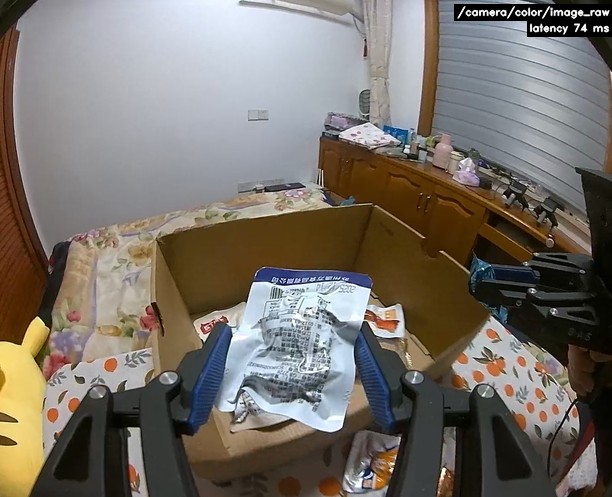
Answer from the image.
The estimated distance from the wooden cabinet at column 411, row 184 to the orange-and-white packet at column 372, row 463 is 1532mm.
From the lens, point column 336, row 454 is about 181mm away.
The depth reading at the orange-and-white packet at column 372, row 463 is 166mm.
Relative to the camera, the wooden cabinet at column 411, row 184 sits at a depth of 1450mm.
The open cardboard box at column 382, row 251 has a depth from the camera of 357mm.
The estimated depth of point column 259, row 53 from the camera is 1485mm.
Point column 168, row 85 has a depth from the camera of 1297mm.
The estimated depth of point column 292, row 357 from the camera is 99mm.
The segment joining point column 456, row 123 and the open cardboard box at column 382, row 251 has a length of 1718mm.
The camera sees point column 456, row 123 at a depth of 1441mm.
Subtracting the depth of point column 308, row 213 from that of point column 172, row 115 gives 1110mm.
